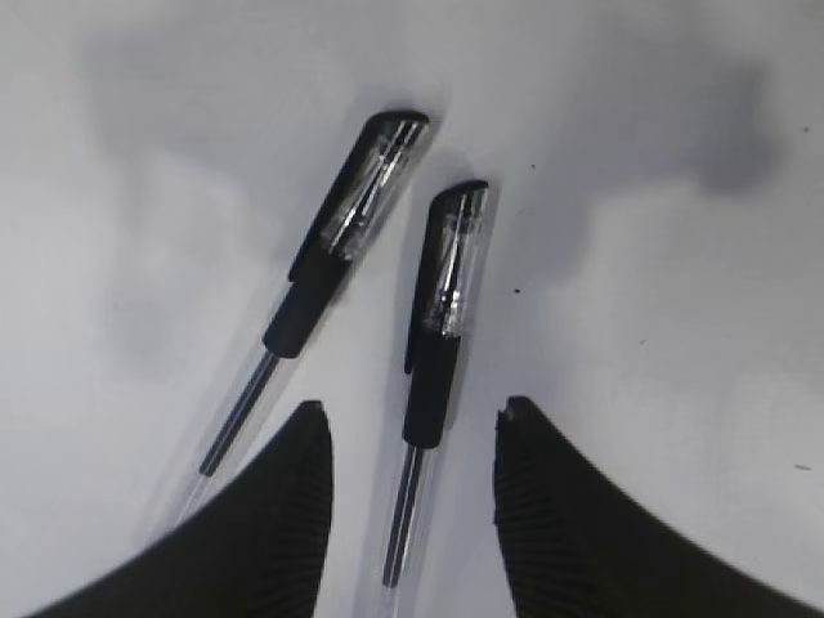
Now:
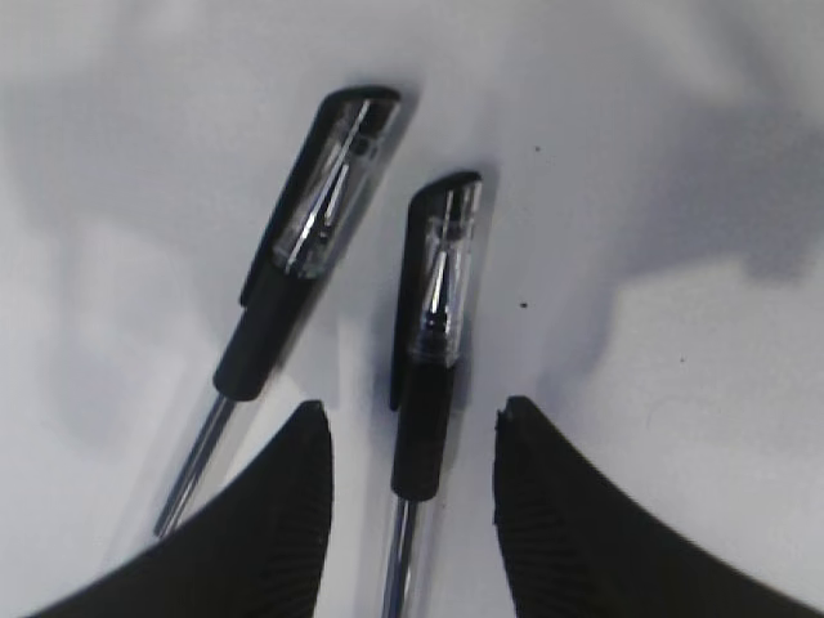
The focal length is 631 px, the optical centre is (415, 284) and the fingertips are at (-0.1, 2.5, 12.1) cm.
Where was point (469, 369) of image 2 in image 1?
[471, 339]
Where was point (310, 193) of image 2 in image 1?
[353, 191]
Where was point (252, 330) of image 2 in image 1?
[297, 300]
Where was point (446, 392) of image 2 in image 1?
[451, 357]
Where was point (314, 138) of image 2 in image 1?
[359, 148]
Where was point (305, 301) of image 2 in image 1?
[343, 277]
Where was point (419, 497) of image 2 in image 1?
[425, 445]
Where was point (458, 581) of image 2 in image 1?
[454, 526]
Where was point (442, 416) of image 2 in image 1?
[447, 378]
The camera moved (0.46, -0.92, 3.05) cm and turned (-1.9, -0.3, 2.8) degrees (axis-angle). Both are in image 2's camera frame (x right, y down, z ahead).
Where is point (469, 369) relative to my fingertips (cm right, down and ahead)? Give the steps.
Same point in image 1: (471, 339)
Lens distortion: small
Without the rotation = (471, 339) rotated by (1.9, 0.3, -2.8) degrees = (476, 315)
Parallax in y = 315 - 369 = -54 px
Pixels from centre = 315 - 284 = 31 px
Depth = (focal length * move down - pixels from centre * move ahead) / parallax = (631 * (-0.92) - 31 * 3.05) / (-54) = (-580.52 - 94.55) / (-54) = -675.07 / (-54) = 12.5 cm
Right of the camera = (x - centre x) * depth / focal length = (469 - 415) * 12.5 / 631 = 1.1 cm
Down from the camera = (y - centre y) * depth / focal length = (369 - 284) * 12.5 / 631 = 1.7 cm
Offset = (right, down, depth) - fingertips = (1.1, 1.7, 12.5) - (-0.1, 2.5, 12.1) = (1.2, -0.8, 0.4) cm
Between the fingers? maybe
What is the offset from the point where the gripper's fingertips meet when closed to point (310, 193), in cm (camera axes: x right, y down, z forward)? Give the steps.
Same point in image 1: (353, 191)
Lens distortion: small
Without the rotation = (353, 191) rotated by (1.9, 0.3, -2.8) degrees = (351, 173)
Parallax in x = 351 - 310 = 41 px
Pixels from centre = 351 - 415 = -64 px
Depth = (focal length * move right - pixels from centre * move ahead) / parallax = (631 * 0.46 - (-64) * 3.05) / 41 = (290.26 - (-195.2)) / 41 = 485.46 / 41 = 11.8 cm
Right of the camera = (x - centre x) * depth / focal length = (310 - 415) * 11.8 / 631 = -2.0 cm
Down from the camera = (y - centre y) * depth / focal length = (193 - 284) * 11.8 / 631 = -1.7 cm
Offset = (right, down, depth) - fingertips = (-2.0, -1.7, 11.8) - (-0.1, 2.5, 12.1) = (-1.9, -4.2, -0.3) cm
Between the fingers? no
